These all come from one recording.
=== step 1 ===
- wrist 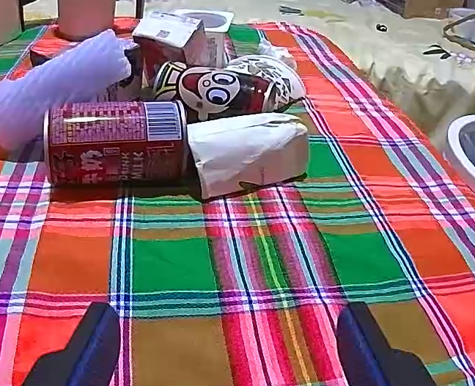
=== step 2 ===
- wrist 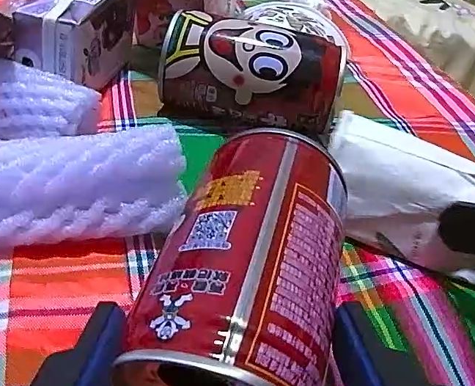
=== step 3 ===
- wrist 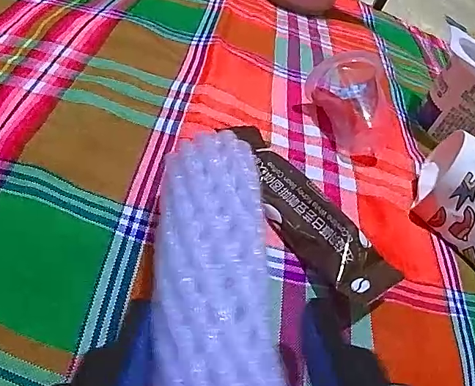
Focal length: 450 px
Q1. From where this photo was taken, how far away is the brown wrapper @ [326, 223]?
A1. 0.162 metres.

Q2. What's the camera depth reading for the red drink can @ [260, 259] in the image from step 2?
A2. 0.099 metres.

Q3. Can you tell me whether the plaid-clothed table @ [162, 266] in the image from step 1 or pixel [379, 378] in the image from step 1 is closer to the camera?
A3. Pixel [379, 378] in the image from step 1.

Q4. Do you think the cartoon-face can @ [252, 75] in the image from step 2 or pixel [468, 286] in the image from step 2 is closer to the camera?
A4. Pixel [468, 286] in the image from step 2.

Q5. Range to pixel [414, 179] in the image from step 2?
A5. 0.160 metres.

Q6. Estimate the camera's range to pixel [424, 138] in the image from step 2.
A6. 0.253 metres.

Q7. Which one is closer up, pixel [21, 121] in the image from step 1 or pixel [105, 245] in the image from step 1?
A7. Pixel [105, 245] in the image from step 1.

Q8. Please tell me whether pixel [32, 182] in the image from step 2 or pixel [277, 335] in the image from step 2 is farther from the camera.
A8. Pixel [32, 182] in the image from step 2.

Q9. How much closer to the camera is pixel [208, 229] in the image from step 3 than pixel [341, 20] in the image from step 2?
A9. 0.263 metres.

